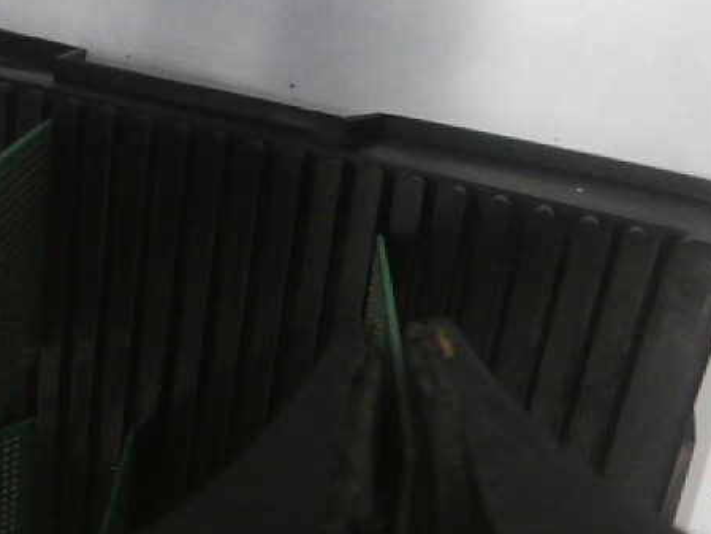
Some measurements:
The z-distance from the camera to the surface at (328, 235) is 7.0 inches.
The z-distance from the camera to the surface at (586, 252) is 6.4 inches.
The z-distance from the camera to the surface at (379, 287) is 7.0 inches.
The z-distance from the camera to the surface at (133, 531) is 8.4 inches.
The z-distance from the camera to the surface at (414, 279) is 6.9 inches.
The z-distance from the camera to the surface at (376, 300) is 6.9 inches.
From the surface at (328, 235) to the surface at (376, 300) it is 0.7 inches.
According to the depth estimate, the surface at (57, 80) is 7.7 inches from the camera.
